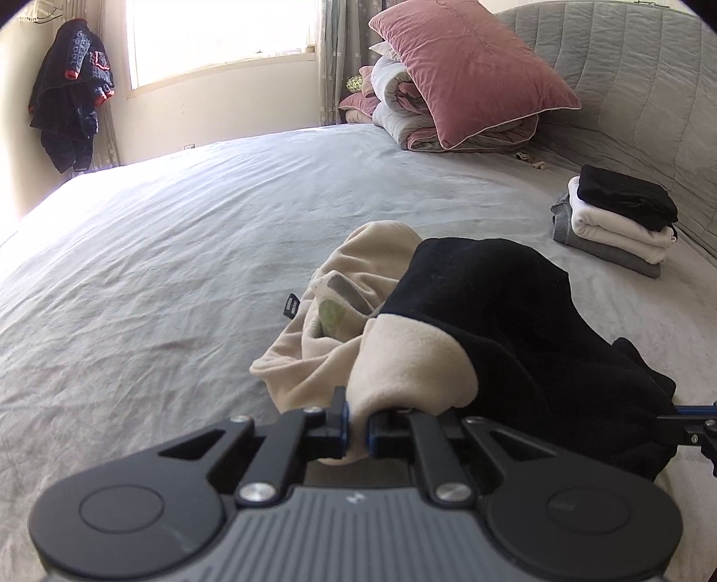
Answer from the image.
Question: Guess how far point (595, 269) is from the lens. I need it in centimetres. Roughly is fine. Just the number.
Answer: 39

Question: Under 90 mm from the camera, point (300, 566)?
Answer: Yep.

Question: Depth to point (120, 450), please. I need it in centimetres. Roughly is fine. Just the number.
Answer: 20

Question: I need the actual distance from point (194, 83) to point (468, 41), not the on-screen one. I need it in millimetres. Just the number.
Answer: 2069

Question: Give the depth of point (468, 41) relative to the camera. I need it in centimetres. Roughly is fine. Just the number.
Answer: 63

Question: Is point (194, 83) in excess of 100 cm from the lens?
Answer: Yep.

